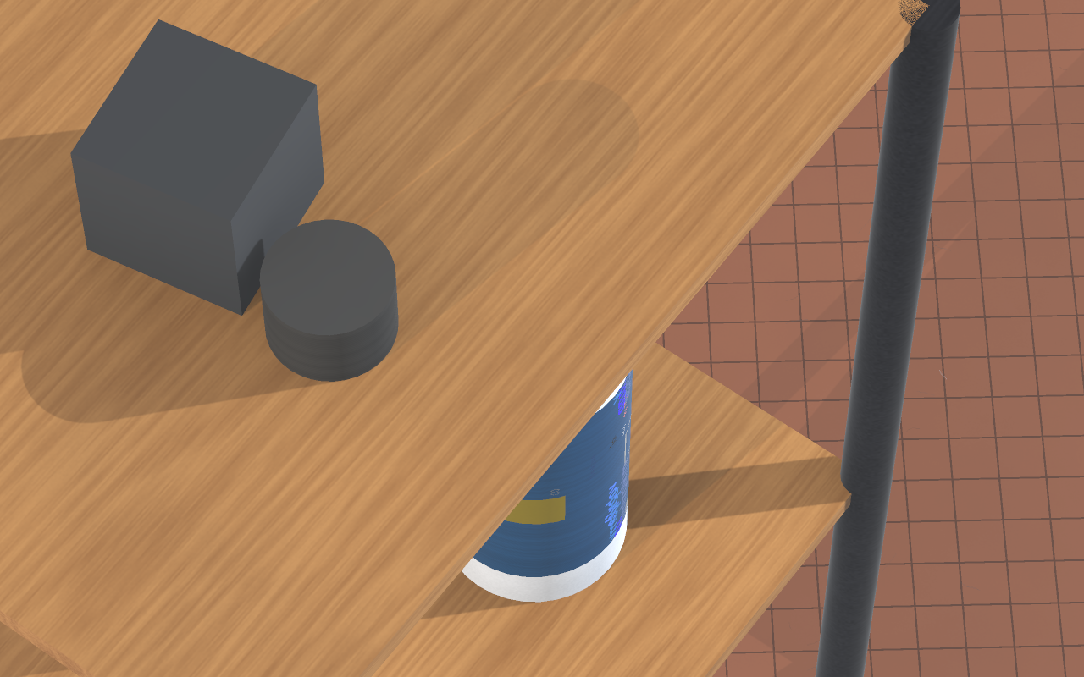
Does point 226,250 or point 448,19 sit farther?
point 448,19

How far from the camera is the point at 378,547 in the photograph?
36.52 inches

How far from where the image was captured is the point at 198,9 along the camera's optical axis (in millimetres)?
1001

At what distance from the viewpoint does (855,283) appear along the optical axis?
1.774m

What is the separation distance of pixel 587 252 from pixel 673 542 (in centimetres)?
23.5

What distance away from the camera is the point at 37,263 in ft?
3.166

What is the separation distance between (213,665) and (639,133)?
0.544 feet

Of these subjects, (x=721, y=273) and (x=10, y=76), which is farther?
(x=721, y=273)

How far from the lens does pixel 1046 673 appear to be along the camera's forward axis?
168.2 cm

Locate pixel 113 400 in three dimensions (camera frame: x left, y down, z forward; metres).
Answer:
(0.095, 0.014, 0.947)

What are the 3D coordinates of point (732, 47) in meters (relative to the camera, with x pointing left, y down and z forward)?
(-0.045, -0.068, 0.995)

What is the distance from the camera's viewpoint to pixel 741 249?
1783mm

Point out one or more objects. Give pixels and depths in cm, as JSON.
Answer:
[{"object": "cube", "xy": [198, 165], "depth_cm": 93.1}]

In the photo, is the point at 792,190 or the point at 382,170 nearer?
the point at 382,170

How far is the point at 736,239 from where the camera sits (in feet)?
3.189

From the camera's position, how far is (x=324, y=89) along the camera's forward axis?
98.9 centimetres

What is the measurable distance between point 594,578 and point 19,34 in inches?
10.45

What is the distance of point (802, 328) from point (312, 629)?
0.863 meters
